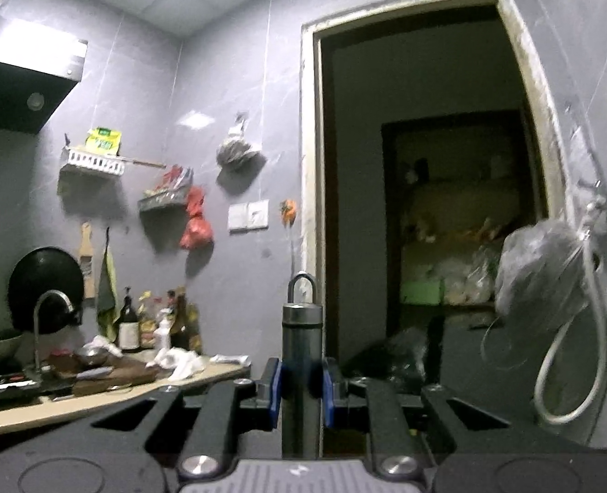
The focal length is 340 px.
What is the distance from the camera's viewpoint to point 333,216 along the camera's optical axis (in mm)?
1127

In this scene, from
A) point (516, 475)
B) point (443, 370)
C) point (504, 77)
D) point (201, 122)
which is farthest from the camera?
point (504, 77)

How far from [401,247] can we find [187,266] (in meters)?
1.353

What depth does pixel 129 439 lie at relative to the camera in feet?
0.187

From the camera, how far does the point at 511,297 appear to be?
1.913 feet

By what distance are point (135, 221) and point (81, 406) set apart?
881mm

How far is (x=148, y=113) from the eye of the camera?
137.6 centimetres

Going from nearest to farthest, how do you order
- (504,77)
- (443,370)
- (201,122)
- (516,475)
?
(516,475), (443,370), (201,122), (504,77)

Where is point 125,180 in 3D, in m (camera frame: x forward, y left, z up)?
(1.288, 0.750, 0.295)

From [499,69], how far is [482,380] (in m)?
1.873

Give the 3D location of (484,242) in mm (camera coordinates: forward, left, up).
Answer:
(1828, -1078, 48)

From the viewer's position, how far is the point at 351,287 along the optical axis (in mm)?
2123

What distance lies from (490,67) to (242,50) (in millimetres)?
1555

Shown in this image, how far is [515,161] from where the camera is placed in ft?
5.737

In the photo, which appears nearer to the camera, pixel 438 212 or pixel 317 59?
pixel 317 59

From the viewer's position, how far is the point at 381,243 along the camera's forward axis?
208.6cm

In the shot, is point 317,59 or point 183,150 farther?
point 183,150

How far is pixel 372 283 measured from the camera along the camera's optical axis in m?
2.081

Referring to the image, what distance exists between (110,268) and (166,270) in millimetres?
256

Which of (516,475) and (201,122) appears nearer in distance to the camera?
(516,475)

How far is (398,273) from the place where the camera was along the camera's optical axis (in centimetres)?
206.4

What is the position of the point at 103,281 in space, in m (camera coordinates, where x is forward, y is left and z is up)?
(1.158, 0.777, -0.117)
